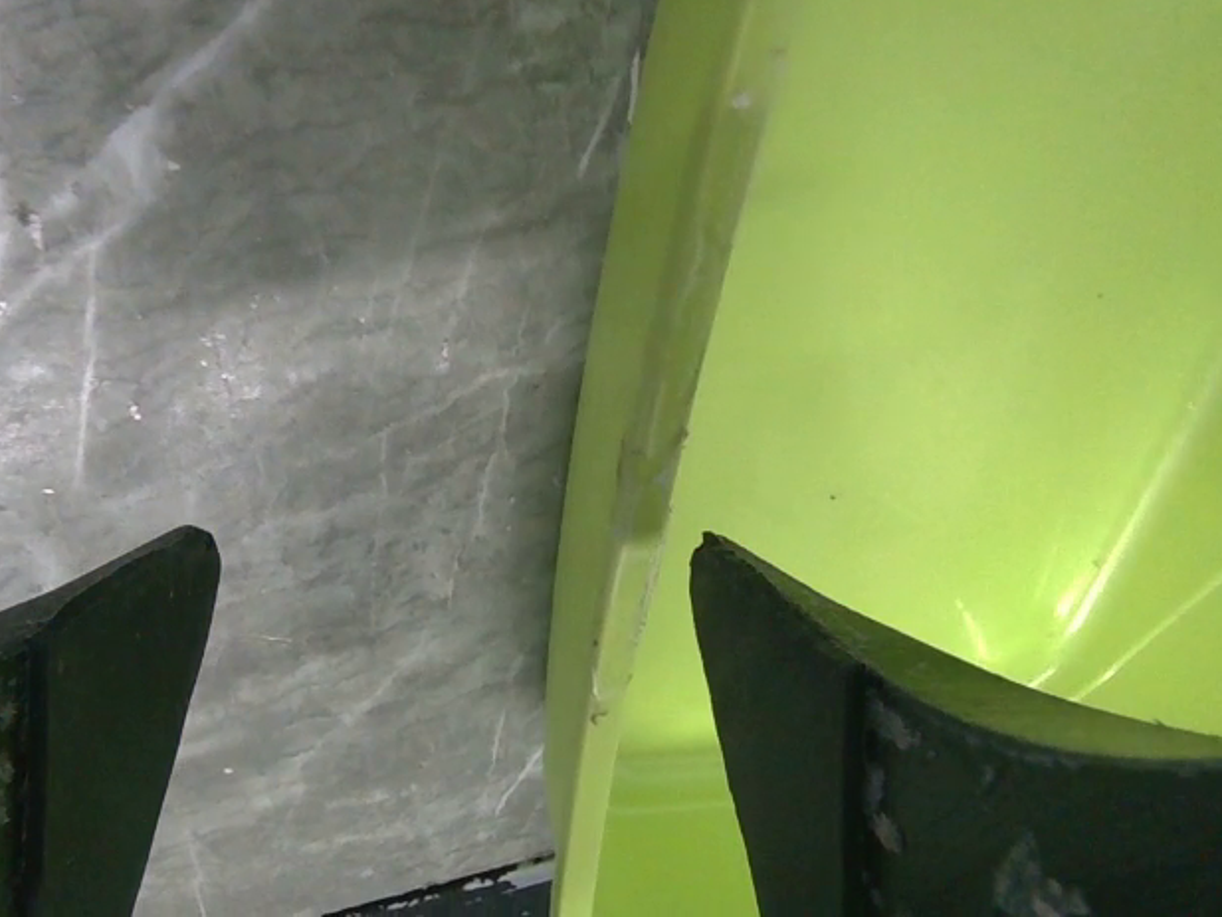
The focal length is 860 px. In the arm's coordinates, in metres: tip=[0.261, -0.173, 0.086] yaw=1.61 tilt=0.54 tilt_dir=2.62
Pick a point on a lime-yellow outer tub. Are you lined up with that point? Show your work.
Lime-yellow outer tub: at (957, 357)
Going straight down, the gripper lands at: (368, 392)
Gap right in the image ≈ 0.179 m
Gap up in the image ≈ -0.005 m (as if seen from straight overhead; perspective puts the point's pixel above the landing spot)
Image right, in the arm's axes = (cos(yaw), sin(yaw)) = (cos(1.61), sin(1.61)) = (-0.039, 0.999)
Image up, in the arm's axes = (-sin(yaw), cos(yaw)) = (-0.999, -0.039)
Move = gap right × image right + gap up × image up = 0.179 × (-0.039, 0.999) + (-0.005) × (-0.999, -0.039) = (-0.002, 0.179) m
New position = tip + move = (0.261, -0.173) + (-0.002, 0.179) = (0.259, 0.006) m
Distance to move = √((-0.002)² + 0.179²) = 0.179 m
Lined up (within 0.02 m)? 0.179 ≥ 0.02, so no
